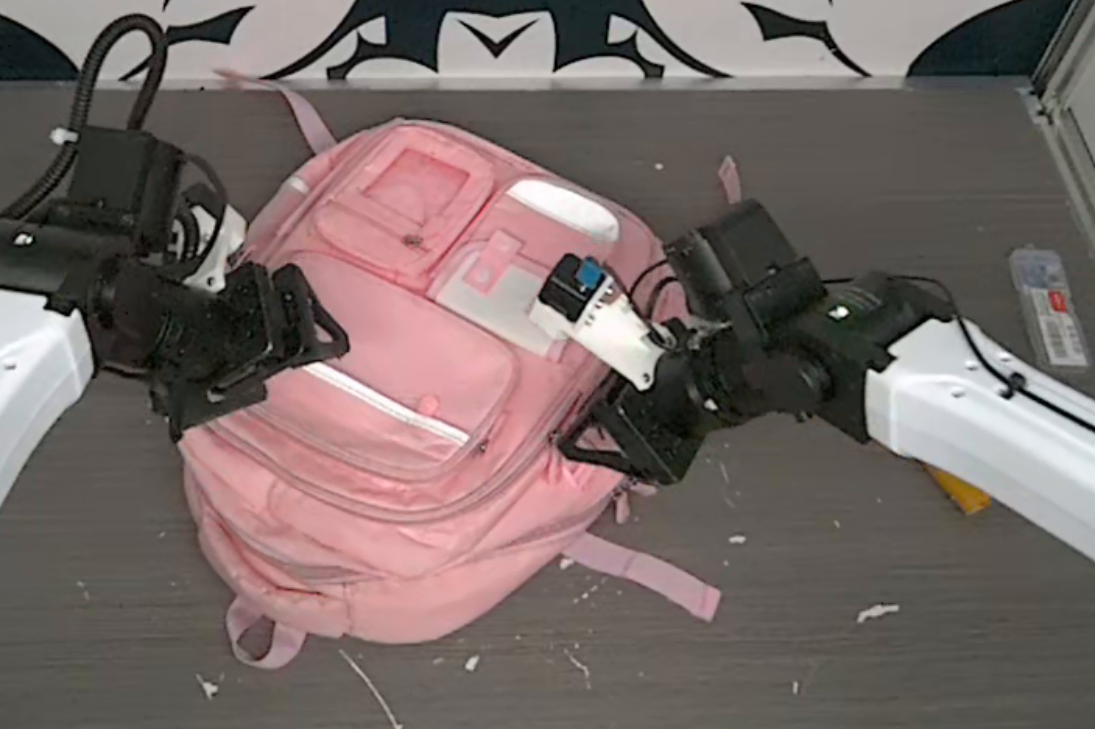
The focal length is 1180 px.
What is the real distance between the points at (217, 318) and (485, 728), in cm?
36.6
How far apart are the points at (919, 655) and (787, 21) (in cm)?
63.7
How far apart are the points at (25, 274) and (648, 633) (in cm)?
55.1
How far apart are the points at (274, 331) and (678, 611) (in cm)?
39.7
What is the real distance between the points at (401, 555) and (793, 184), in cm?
59.2
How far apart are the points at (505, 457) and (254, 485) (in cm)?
18.4
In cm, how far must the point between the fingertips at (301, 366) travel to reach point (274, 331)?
10.1
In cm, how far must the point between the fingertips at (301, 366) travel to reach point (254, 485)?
10.9
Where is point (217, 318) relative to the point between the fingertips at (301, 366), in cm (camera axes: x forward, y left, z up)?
-9.8, 3.9, 4.3
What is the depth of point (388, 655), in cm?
86.8
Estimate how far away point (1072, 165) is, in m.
1.25
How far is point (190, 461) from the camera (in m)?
0.88
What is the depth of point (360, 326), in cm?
94.7
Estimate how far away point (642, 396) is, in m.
0.74
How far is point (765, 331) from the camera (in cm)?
65.9
